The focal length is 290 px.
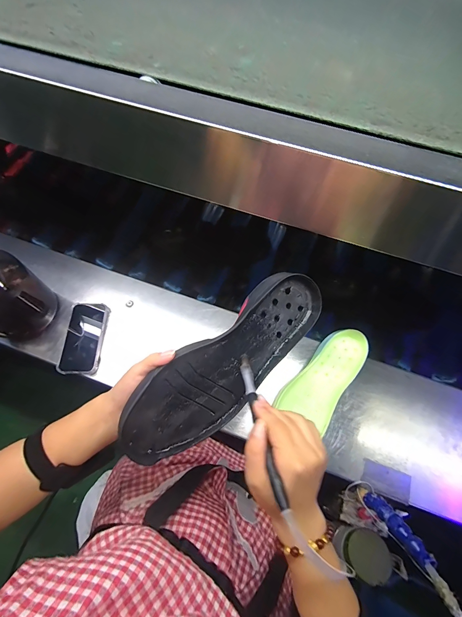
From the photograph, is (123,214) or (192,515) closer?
(192,515)

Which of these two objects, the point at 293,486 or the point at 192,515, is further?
the point at 192,515

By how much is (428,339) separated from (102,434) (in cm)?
82.5

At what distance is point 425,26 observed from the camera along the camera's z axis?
0.363m

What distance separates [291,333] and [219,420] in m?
0.150

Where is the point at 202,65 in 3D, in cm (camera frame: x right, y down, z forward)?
(-3.2, -26.9, 31.8)

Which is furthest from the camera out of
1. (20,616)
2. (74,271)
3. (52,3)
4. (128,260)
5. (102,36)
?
(128,260)

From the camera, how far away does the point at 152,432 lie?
33.5 centimetres

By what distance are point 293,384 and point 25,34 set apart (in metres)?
0.635

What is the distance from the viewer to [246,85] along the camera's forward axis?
30.3 centimetres

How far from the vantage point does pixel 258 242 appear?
2.329 feet

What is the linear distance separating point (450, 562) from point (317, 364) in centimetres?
66.8

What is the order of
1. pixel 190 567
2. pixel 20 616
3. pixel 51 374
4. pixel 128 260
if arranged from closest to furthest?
1. pixel 20 616
2. pixel 190 567
3. pixel 128 260
4. pixel 51 374

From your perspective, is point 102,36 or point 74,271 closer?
point 102,36

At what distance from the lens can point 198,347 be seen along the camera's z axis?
35.5 cm

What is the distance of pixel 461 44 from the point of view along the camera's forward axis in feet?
1.153

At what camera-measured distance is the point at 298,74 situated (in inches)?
12.21

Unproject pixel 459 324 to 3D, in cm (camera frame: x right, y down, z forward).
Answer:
(59.4, 4.1, 74.3)

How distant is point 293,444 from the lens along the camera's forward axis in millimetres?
266

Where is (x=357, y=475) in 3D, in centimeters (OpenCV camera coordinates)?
(23.2, 30.6, 52.4)

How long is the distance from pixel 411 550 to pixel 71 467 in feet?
1.473

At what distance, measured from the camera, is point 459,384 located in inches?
27.22

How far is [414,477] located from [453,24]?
69.6 centimetres
